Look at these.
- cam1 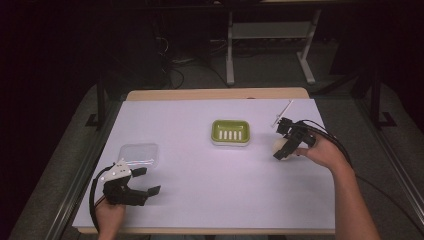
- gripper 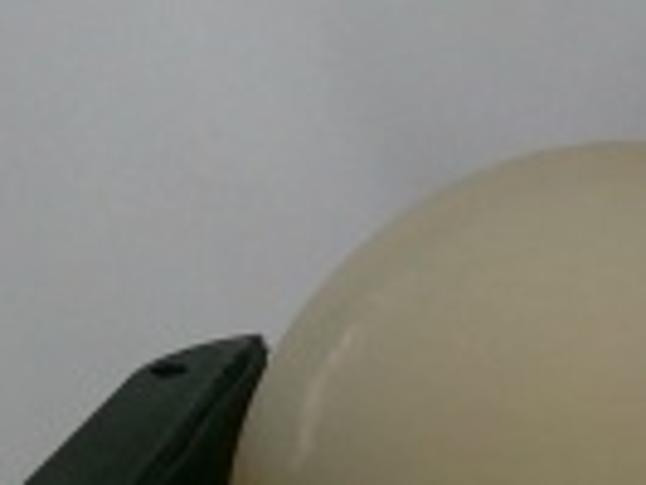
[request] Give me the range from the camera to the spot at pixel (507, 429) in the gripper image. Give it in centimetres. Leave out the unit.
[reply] 7.3
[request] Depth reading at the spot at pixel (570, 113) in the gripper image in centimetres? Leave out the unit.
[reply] 14.8
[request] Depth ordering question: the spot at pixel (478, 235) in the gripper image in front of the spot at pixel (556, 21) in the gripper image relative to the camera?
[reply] Yes
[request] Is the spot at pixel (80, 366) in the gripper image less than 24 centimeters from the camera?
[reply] Yes
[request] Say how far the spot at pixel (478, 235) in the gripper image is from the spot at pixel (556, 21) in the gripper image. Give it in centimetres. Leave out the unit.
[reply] 8.1
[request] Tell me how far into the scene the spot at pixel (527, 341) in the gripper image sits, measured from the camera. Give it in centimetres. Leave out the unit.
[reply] 7.4
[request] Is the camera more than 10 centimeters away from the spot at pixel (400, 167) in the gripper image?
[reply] Yes
